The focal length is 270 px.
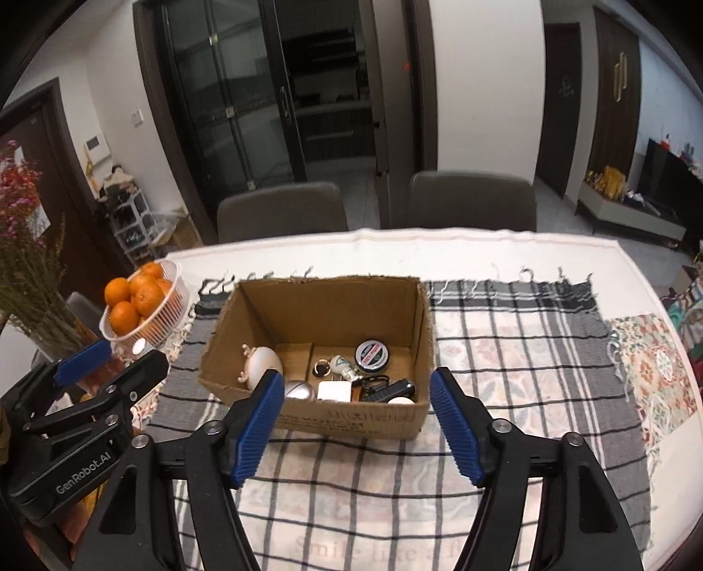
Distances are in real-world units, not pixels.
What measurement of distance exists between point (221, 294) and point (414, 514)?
55.3 centimetres

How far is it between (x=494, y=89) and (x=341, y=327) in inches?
53.64

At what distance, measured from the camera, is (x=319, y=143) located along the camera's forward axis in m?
2.92

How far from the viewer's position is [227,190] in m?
1.53

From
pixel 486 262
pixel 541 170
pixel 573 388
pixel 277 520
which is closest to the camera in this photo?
pixel 277 520

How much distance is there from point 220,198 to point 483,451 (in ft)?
6.34

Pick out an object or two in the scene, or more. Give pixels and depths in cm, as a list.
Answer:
- cardboard box (352, 415): 23.3 cm
- round tin (372, 352): 37.1 cm

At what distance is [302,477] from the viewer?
295 millimetres

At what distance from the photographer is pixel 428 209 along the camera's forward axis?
0.65 meters

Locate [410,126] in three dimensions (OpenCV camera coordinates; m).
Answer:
(0.309, -1.002, 1.283)

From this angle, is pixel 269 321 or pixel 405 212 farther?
pixel 405 212

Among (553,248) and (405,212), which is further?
(405,212)

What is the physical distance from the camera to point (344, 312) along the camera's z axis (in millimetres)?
353

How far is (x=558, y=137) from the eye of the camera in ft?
6.37

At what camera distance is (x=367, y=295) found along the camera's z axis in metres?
0.33

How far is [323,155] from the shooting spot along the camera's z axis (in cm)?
302.7

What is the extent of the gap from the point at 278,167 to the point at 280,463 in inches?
60.94

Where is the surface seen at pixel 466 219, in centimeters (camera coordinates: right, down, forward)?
(29.0, -21.6, 64.2)
